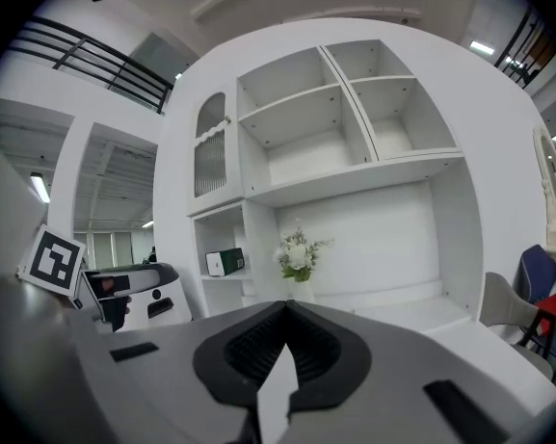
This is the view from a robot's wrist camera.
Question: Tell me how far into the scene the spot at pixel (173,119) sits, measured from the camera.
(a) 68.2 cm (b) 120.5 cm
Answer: b

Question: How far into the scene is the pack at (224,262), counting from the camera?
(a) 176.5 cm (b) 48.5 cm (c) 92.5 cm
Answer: b

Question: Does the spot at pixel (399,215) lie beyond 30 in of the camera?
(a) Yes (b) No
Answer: b

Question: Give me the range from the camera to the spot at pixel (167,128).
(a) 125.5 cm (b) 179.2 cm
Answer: a

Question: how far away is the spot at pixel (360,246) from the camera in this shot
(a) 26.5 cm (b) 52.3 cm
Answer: b

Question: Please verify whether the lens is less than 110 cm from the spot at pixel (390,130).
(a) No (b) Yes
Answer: b

